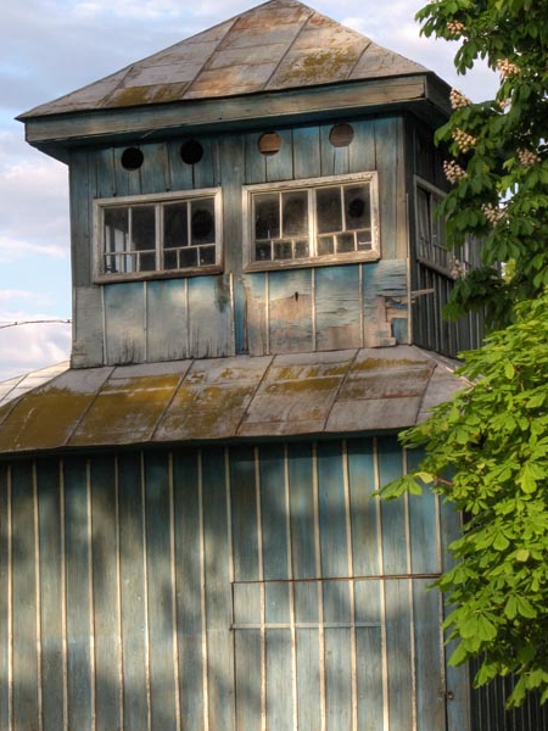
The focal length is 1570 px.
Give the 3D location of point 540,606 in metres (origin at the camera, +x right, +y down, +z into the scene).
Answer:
(1.77, 1.60, 10.46)

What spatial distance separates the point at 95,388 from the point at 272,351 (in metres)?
2.14

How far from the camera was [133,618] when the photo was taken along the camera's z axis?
17524 mm

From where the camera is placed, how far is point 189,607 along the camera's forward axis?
17.4 metres

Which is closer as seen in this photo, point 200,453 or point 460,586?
point 460,586

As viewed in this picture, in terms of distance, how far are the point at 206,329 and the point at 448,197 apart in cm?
330

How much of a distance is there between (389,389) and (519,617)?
6.23 meters

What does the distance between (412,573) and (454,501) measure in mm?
5529

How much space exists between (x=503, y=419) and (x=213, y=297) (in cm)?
845

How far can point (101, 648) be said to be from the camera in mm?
17622

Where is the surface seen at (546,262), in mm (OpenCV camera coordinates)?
(2784, -1051, 16213)

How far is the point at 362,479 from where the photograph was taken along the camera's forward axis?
16895mm

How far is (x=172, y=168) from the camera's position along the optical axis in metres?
18.9

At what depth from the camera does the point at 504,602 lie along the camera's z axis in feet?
34.0

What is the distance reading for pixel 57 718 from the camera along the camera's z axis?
17.7 meters

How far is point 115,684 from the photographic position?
17507 millimetres

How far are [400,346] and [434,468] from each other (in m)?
6.36

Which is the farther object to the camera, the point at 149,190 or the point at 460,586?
the point at 149,190

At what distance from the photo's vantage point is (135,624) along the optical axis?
57.4ft

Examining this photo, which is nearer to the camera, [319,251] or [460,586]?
[460,586]

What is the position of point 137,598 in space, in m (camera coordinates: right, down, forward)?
(-1.54, 2.63, 17.53)
